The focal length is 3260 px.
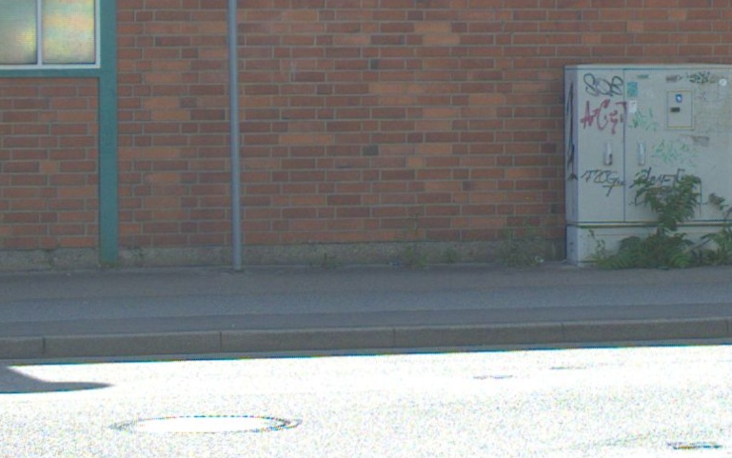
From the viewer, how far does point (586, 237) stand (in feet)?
74.7

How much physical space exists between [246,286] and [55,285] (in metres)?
1.26

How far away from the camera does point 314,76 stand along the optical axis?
880 inches

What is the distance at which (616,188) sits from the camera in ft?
73.2

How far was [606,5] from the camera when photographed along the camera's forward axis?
22.7m

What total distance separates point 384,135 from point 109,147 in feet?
6.19

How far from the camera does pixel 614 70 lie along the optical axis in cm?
2226

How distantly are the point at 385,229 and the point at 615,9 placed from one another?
2221 millimetres

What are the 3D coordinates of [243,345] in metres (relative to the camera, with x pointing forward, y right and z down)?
(18.66, -0.70, 0.65)

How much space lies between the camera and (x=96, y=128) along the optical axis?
22201 mm

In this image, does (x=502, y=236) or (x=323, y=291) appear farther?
(x=502, y=236)

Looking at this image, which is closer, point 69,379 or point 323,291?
point 69,379

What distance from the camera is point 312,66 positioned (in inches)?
880

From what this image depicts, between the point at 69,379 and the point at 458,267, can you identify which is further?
the point at 458,267

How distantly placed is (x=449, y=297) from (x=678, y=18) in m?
3.17

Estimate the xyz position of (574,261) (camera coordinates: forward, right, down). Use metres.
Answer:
(22.68, 1.45, 0.23)

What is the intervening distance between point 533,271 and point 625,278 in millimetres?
763

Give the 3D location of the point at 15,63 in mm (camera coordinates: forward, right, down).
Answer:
(22095, -2365, -1109)

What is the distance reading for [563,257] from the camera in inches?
889

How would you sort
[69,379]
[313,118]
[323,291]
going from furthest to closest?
[313,118], [323,291], [69,379]

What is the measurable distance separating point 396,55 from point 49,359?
4.84 meters

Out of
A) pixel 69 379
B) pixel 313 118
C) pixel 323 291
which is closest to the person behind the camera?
pixel 69 379

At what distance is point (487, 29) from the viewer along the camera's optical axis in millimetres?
22585
